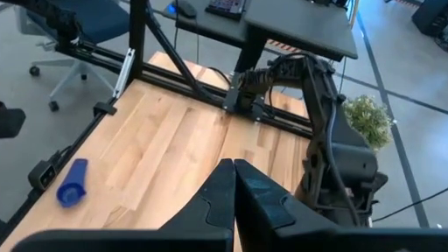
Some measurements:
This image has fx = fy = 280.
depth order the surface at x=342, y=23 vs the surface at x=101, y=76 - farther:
the surface at x=101, y=76
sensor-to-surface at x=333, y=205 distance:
0.4 meters
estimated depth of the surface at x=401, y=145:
2.6 meters
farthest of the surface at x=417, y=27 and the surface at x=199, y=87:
the surface at x=417, y=27
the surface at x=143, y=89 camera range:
0.9 meters
